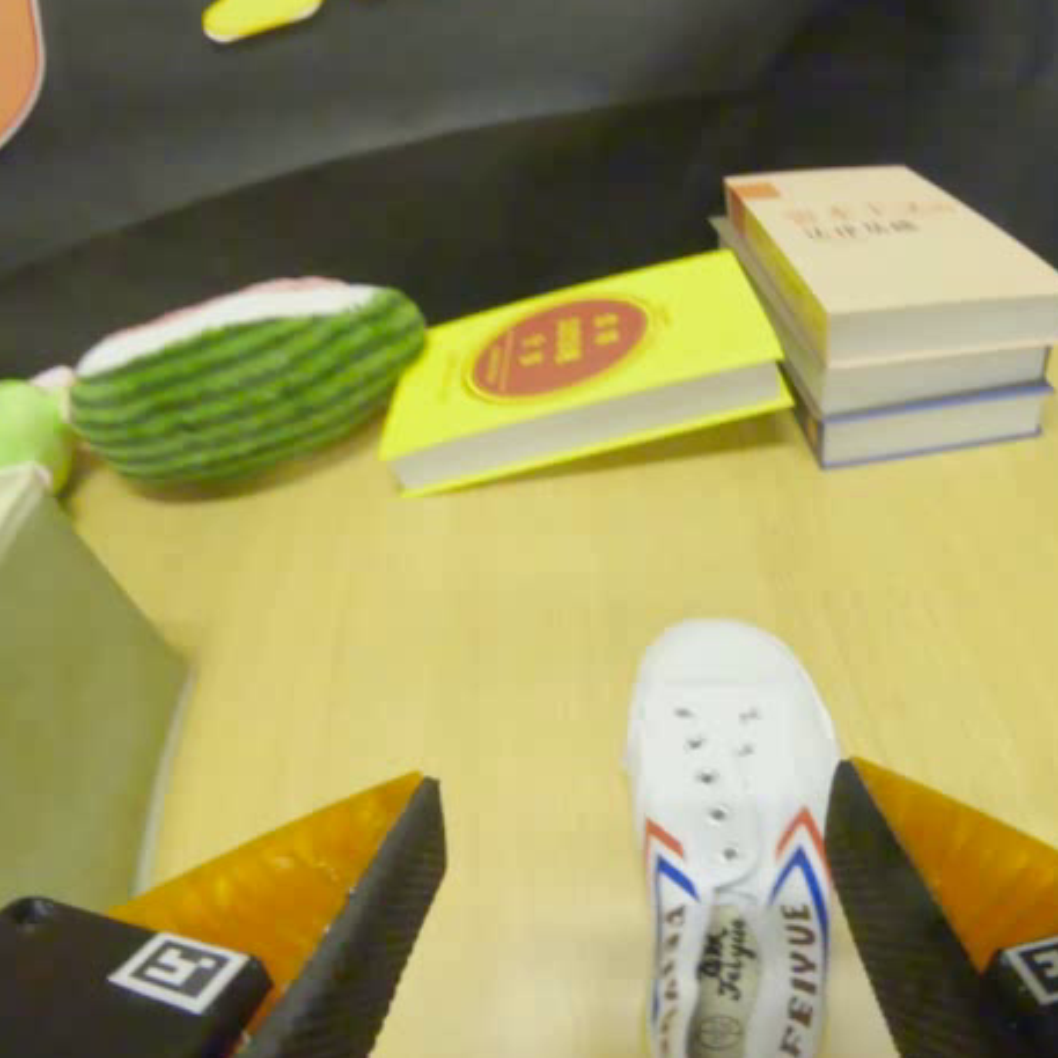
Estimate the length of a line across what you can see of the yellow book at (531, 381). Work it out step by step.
True size ≈ 26.2 cm
Edge pixels: (388, 416), (769, 324)
Size in pixels = √((769 - 388)² + (416 - 324)²) = 392 px
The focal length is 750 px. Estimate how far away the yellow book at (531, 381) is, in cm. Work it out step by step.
Depth = focal length · true size / size in pixels = 750 · 26.2 / 392 = 50.1 cm
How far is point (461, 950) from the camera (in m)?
0.23
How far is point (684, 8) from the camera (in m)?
0.55
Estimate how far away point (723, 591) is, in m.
0.39
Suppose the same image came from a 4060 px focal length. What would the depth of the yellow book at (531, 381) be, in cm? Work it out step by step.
Depth = focal length · true size / size in pixels = 4060 · 26.2 / 392 = 271.4 cm
